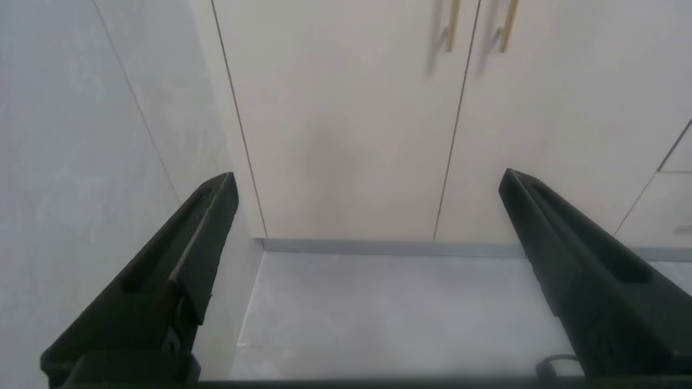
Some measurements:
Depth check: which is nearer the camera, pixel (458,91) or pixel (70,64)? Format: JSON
{"result": "pixel (70,64)"}

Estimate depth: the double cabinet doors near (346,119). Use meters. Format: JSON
{"result_m": 0.673}

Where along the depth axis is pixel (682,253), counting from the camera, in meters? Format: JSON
{"result_m": 0.910}

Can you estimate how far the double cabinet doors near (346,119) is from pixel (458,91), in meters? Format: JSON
{"result_m": 0.209}

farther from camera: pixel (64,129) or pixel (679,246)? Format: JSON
{"result": "pixel (679,246)"}

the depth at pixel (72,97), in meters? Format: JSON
{"result_m": 0.364}

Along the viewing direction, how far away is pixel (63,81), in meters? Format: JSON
{"result_m": 0.353}

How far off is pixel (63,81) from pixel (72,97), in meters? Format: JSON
{"result_m": 0.017}

